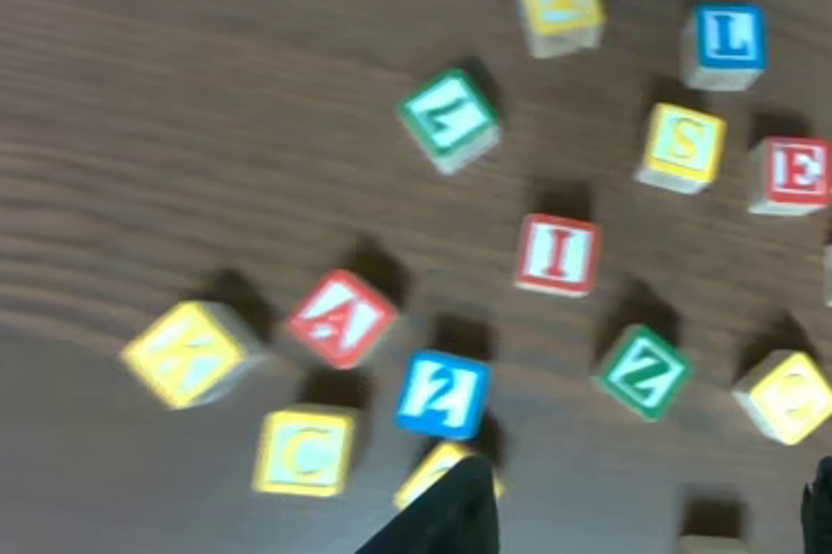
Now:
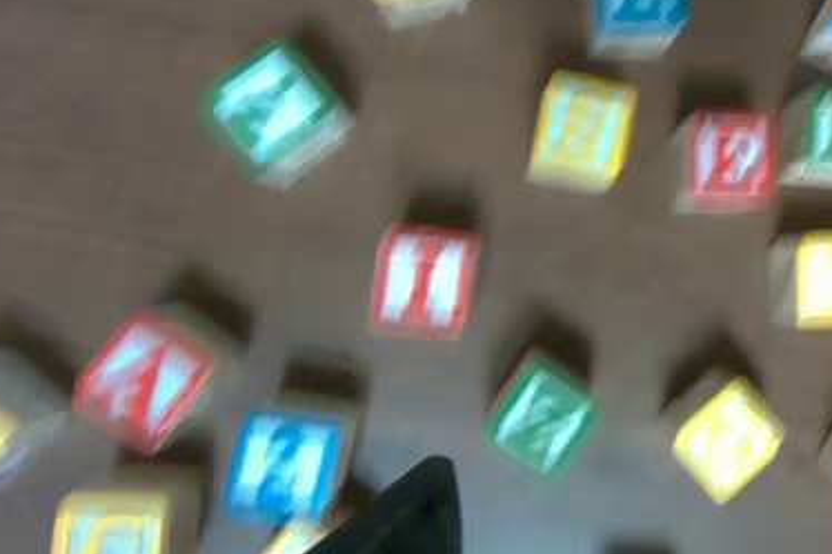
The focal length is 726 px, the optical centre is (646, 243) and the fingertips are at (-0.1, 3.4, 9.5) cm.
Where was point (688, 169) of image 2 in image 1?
[765, 176]
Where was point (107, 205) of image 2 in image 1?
[311, 182]
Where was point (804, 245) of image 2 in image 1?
out of view
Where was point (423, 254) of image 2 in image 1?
[557, 235]
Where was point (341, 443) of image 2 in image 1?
[484, 384]
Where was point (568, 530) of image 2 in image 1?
[658, 473]
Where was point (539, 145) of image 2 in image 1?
[649, 151]
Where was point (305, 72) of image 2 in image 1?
[474, 92]
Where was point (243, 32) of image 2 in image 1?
[416, 66]
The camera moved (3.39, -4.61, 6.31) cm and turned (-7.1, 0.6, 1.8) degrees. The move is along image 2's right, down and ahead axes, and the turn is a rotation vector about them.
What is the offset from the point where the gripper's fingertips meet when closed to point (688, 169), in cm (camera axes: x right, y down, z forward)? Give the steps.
In image 1: (765, 176)
Lens distortion: small
Corrected for the turn = (765, 176) rotated by (7.1, -0.6, -1.8) degrees = (756, 80)
Parallax in y = 80 − 169 = -89 px
Pixels from centre = 80 − 243 = -163 px
Depth = (focal length × move down − pixels from centre × move ahead) / parallax = (726 × (-4.61) − (-163) × 6.31) / (-89) = (-3346.86 − (-1028.53)) / (-89) = -2318.33 / (-89) = 26.0 cm
Right of the camera = (x − centre x) × depth / focal length = (688 − 646) × 26.0 / 726 = 1.5 cm
Down from the camera = (y − centre y) × depth / focal length = (169 − 243) × 26.0 / 726 = -2.7 cm
Offset = (right, down, depth) − fingertips = (1.5, -2.7, 26.0) − (-0.1, 3.4, 9.5) = (1.6, -6.1, 16.5) cm
Between the fingers? no
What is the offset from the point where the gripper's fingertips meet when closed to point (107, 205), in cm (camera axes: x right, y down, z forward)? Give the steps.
In image 1: (311, 182)
Lens distortion: small
Corrected for the turn = (311, 182) rotated by (7.1, -0.6, -1.8) degrees = (293, 100)
Parallax in x = 293 − 107 = 186 px
Pixels from centre = 293 − 646 = -353 px
Depth = (focal length × move right − pixels from centre × move ahead) / parallax = (726 × 3.39 − (-353) × 6.31) / 186 = (2461.14 − (-2227.43)) / 186 = 4688.57 / 186 = 25.2 cm
Right of the camera ≈ -19.0 cm
Down from the camera ≈ -1.3 cm
Offset = (right, down, depth) − fingertips = (-19.0, -1.3, 25.2) − (-0.1, 3.4, 9.5) = (-18.9, -4.7, 15.7) cm
Between the fingers? no
